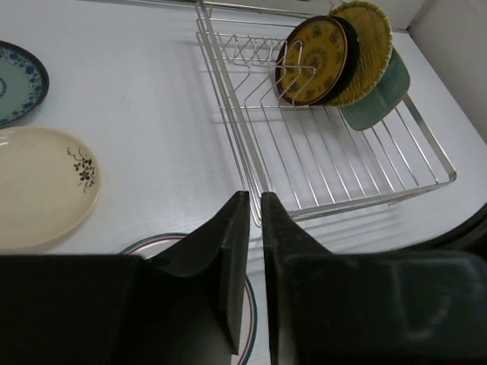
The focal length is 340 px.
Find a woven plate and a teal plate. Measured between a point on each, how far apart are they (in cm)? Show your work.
Woven plate: pixel (368, 20), depth ~ 54.6 cm
Teal plate: pixel (17, 81), depth ~ 44.3 cm
Offset in the image plane ~ 50.5 cm
Depth offset = 54.6 - 44.3 = 10.3 cm
Distance = sqrt(offset in the image plane**2 + depth offset**2) = sqrt(50.5**2 + 10.3**2) = 51.5 cm
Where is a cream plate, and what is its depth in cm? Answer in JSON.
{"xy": [43, 173], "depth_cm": 39.6}
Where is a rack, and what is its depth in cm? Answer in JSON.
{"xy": [300, 153], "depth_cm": 55.4}
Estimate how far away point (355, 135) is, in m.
0.626
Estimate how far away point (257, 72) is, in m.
0.623
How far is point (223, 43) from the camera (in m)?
0.633
